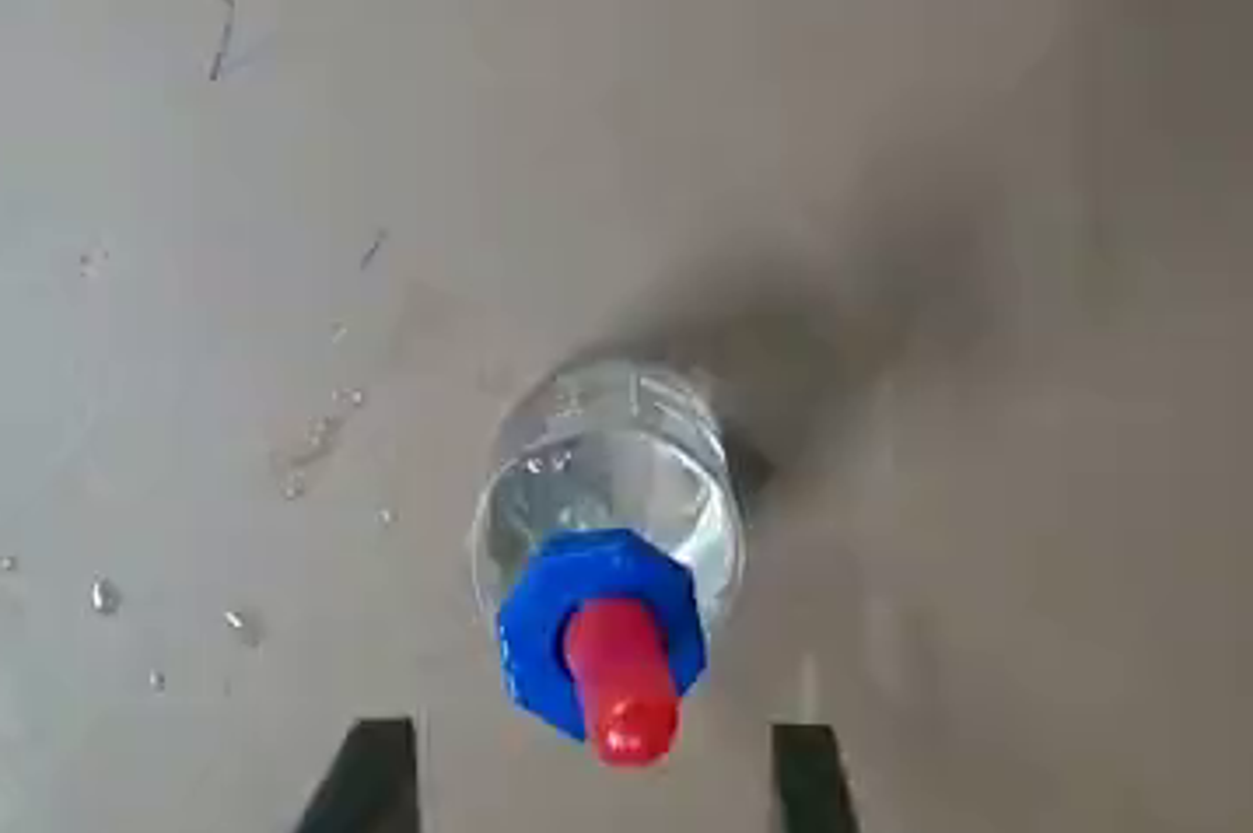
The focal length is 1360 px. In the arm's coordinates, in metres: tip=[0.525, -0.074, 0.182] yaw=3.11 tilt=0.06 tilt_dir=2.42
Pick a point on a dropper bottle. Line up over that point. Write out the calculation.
Dropper bottle: at (607, 558)
Spot straight below the gripper: (602, 567)
Error right in the image: about 0.001 m
Error up in the image: about 0.002 m
Image right, in the arm's axes = (cos(yaw), sin(yaw)) = (cos(3.11), sin(3.11)) = (-1.000, 0.032)
Image up, in the arm's axes = (-sin(yaw), cos(yaw)) = (-0.032, -1.000)
Move = error right * image right + error up * image up = 0.001 * (-1.000, 0.032) + 0.002 * (-0.032, -1.000) = (-0.001, -0.002) m
Target = tip + move = (0.525, -0.074) + (-0.001, -0.002) = (0.524, -0.076) m
Length of the move = sqrt((-0.001)^2 + (-0.002)^2) = 0.002 m
Already lined up (within 0.02 m)? 0.002 < 0.02, so yes
